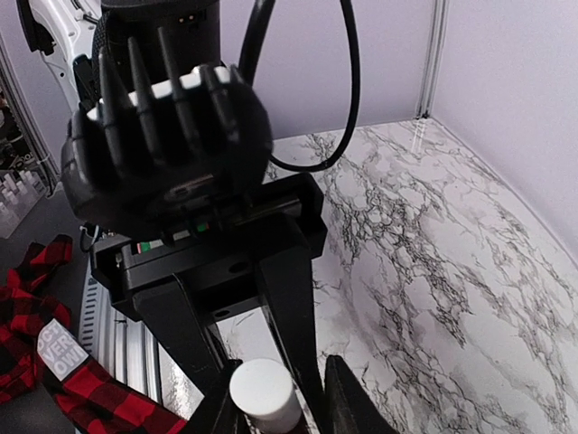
Depth-wise, of the spot at pixel (57,153) and the spot at pixel (135,402), the nearer is the spot at pixel (135,402).
From the viewpoint of this photo, the spot at pixel (41,203) is 0.593m away.
The segment joining the spot at pixel (57,153) and the spot at pixel (242,271) has a length of 0.748m.
Relative to the camera, the spot at pixel (298,326) sits at a depth of 0.104m.
Looking through the camera, the spot at pixel (242,271) is about 0.118m away.
Relative to the camera, the spot at pixel (525,154) sits at a depth of 0.511m.
As the crow flies, the spot at pixel (525,154) to the spot at pixel (298,326) is 0.673m.
From where the picture was taken, the spot at pixel (209,403) is about 0.066m away.
